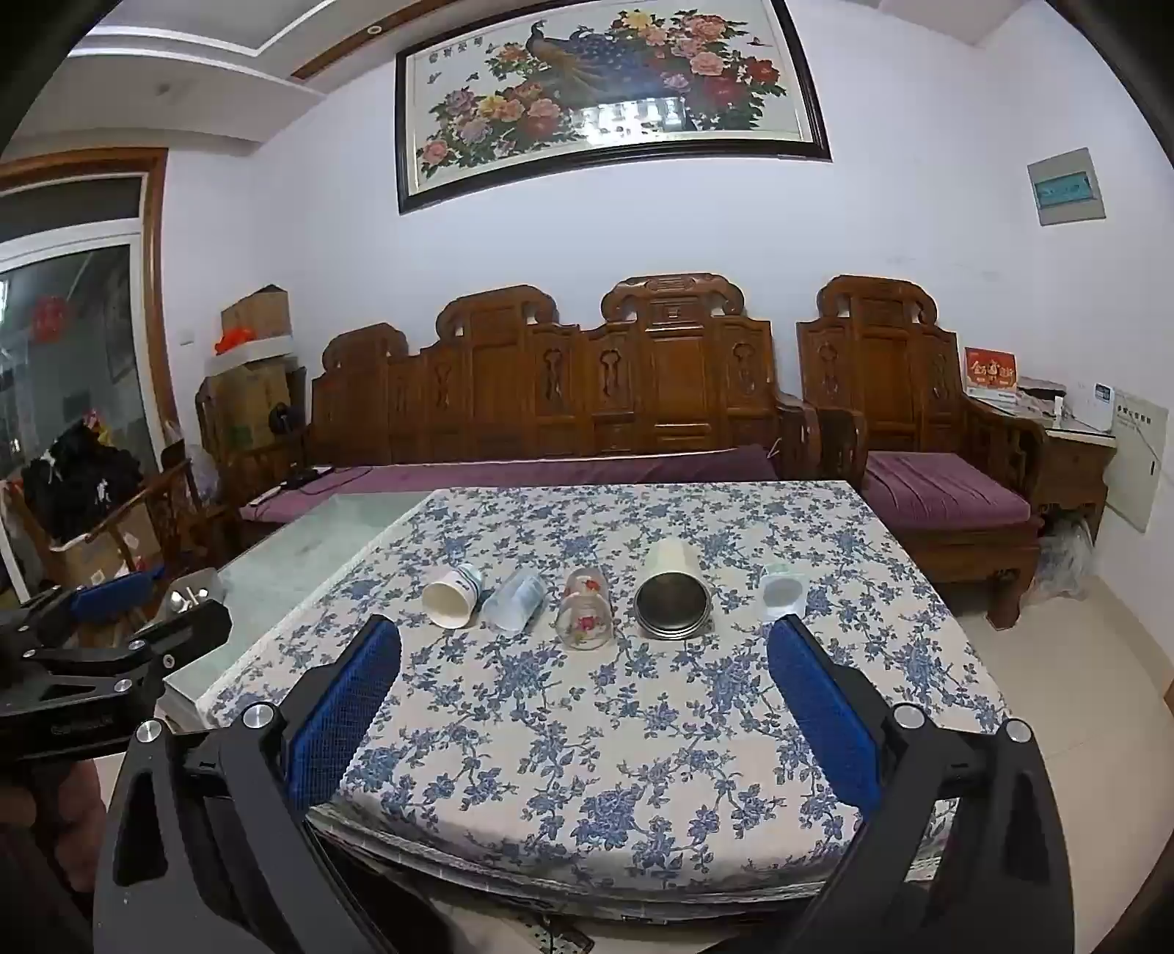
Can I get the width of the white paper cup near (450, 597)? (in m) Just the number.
0.064
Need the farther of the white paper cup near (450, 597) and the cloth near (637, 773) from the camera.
white paper cup
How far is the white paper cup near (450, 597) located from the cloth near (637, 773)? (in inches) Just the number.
13.1
